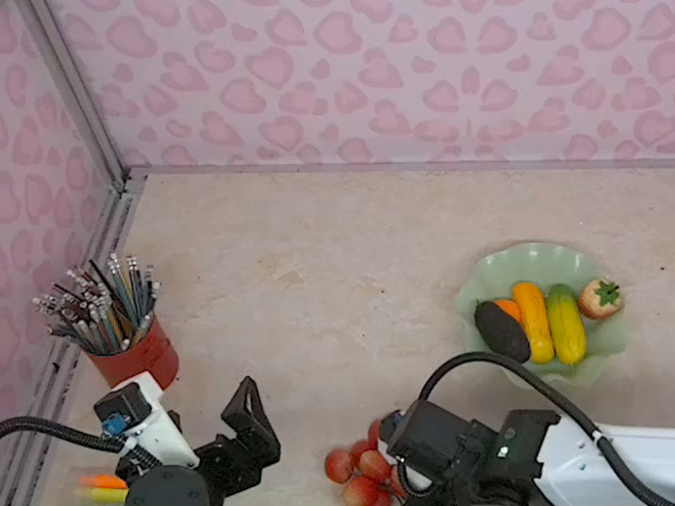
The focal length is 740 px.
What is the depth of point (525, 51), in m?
1.106
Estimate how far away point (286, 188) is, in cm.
122.1
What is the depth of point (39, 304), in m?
0.859
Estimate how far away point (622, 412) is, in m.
0.959
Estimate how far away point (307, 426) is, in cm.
95.2
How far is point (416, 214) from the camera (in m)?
1.176
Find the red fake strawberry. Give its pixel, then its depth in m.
(601, 298), 0.964 m
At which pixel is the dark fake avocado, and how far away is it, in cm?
(493, 321), 99.0 cm
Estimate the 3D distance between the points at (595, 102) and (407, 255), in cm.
38.4
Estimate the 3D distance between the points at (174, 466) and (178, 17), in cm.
71.3
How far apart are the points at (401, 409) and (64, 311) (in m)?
0.419
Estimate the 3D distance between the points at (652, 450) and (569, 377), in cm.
40.3
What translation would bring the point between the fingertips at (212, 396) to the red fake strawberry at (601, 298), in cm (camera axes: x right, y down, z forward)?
43.8, -7.7, 22.8
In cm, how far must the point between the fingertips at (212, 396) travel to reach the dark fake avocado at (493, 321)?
39.5
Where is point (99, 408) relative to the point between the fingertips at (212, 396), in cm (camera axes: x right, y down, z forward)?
-5.1, -2.1, -13.6
